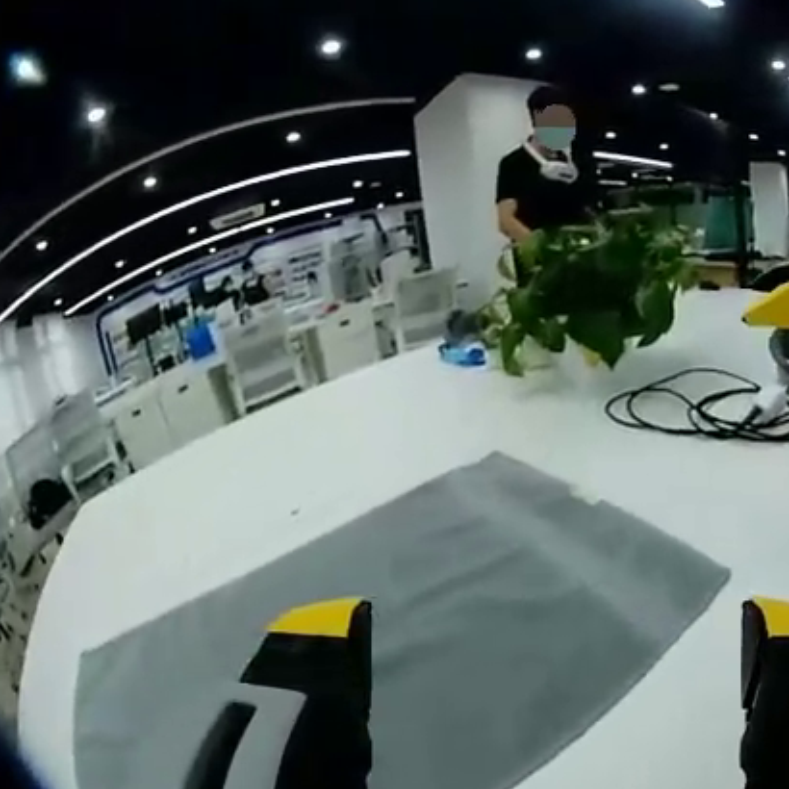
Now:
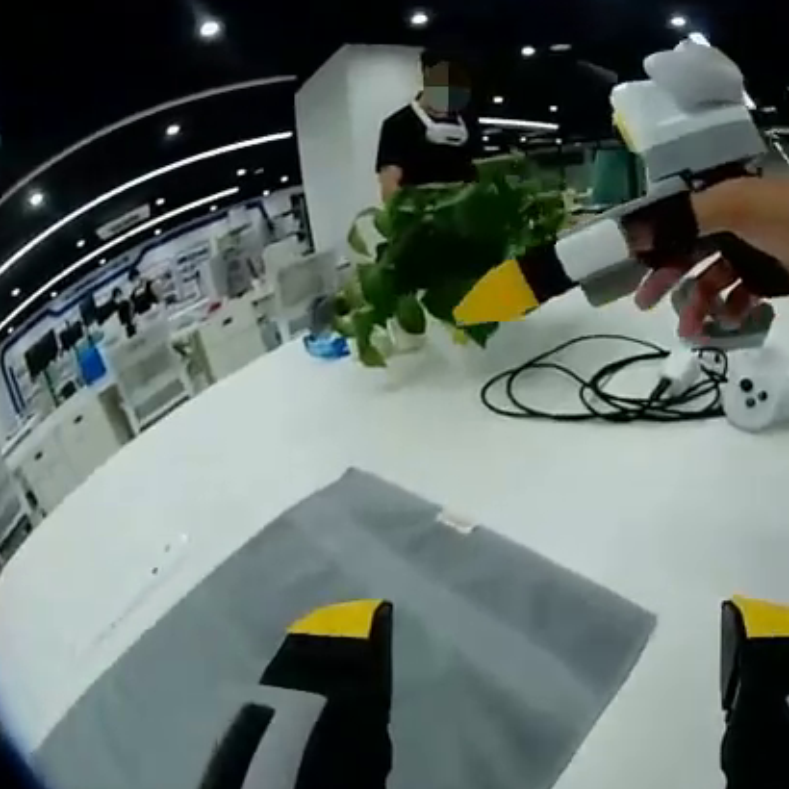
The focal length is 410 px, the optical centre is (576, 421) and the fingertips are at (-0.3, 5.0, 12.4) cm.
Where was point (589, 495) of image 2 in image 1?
[690, 487]
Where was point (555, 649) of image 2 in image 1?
[653, 585]
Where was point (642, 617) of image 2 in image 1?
[720, 570]
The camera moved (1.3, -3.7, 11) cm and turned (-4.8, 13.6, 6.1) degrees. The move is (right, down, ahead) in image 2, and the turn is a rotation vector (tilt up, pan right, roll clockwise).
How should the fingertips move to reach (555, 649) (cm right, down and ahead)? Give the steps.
Same point in image 1: (653, 585)
Lens distortion: too large to triangulate
Estimated depth: about 23.0 cm
Right of the camera: about -1.3 cm
Down from the camera: about 14.4 cm
Offset = (right, down, depth) - fingertips = (-1.3, 14.4, 23.0) - (-0.3, 5.0, 12.4) = (-1.0, 9.4, 10.6) cm
If I closed now, would that point be between the fingertips? no
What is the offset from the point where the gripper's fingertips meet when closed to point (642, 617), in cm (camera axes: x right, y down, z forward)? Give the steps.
Same point in image 1: (720, 570)
Lens distortion: significant, but it mostly cancels in the depth
With the camera's turn undone = (720, 570) rotated by (4.8, -13.6, -6.1) degrees = (627, 515)
Parallax in y = 515 - 617 = -102 px
Pixels from centre = 515 - 421 = 94 px
Depth = (focal length * move down - pixels from centre * move ahead) / parallax = (410 * (-3.7) - 94 * 11) / (-102) = (-1517 - 1034) / (-102) = -2551 / (-102) = 25.0 cm
Right of the camera: about 4.4 cm
Down from the camera: about 13.2 cm
Offset = (right, down, depth) - fingertips = (4.4, 13.2, 25.0) - (-0.3, 5.0, 12.4) = (4.7, 8.2, 12.6) cm
If I closed now, would that point be between the fingertips? no
